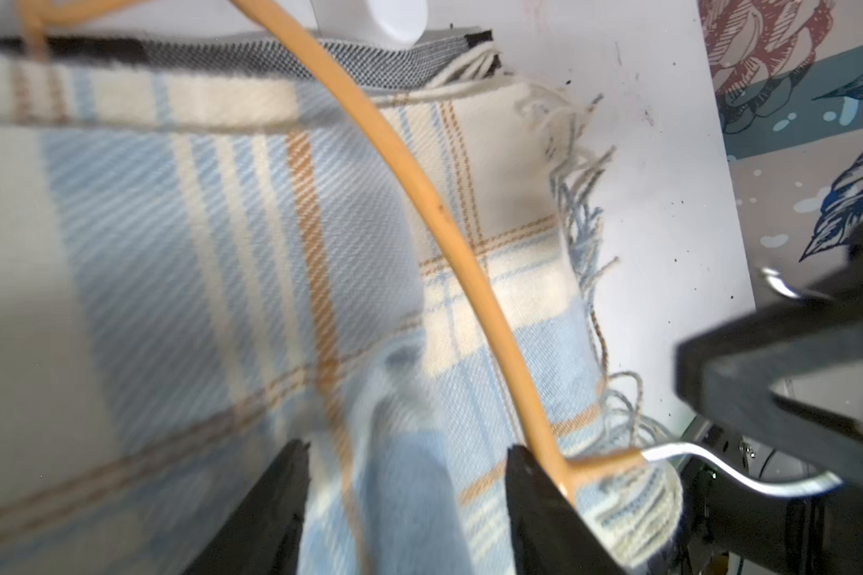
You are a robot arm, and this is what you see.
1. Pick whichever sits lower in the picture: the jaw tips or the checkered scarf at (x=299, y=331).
the jaw tips
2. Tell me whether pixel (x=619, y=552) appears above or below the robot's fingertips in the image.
below
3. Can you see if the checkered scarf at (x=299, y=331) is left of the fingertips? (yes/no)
yes
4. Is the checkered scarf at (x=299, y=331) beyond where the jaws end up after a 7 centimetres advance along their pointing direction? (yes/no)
no
